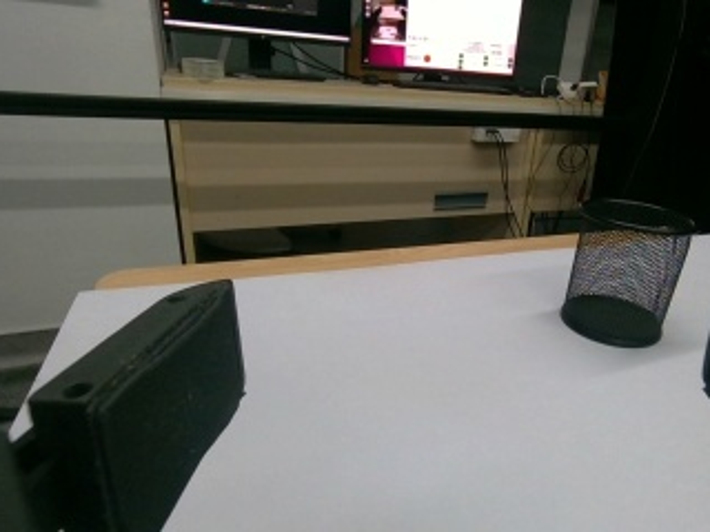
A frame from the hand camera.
Can you estimate how long the cup located at [635, 236] is, in centimetres? Just the number.
12.2
Any idea how wide the cup located at [635, 236] is, in centimetres? Just the number.
7.5
